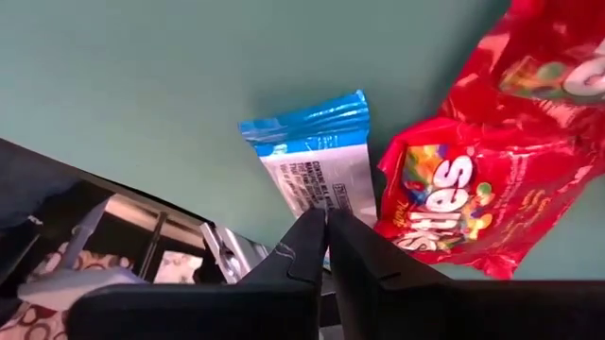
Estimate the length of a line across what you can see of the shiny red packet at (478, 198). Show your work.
Physical span ≈ 5.1 cm
Edge pixels: (386, 187), (565, 209)
Span in pixels = √((565 - 386)² + (209 - 187)²) = 180 px
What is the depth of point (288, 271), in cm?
6.3
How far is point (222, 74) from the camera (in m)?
0.07
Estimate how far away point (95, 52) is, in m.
0.07
